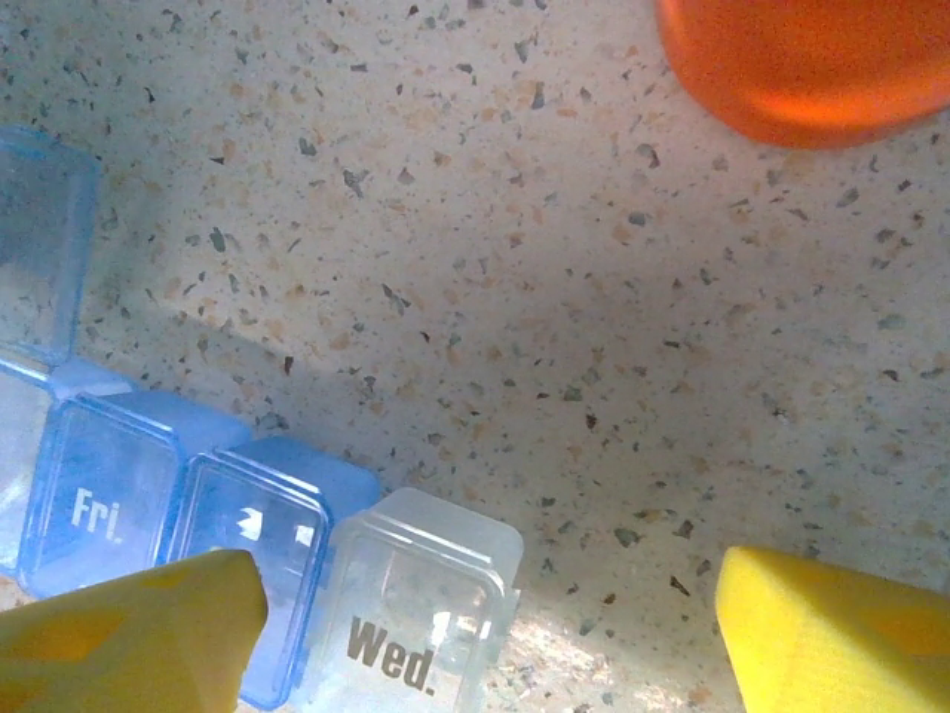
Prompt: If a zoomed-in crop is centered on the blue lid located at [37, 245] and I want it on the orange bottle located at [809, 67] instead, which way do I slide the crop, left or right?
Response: right

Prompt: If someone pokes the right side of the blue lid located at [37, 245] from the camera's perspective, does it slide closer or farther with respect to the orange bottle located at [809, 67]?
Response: farther

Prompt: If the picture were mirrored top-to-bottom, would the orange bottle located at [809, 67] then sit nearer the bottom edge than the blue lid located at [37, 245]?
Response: yes

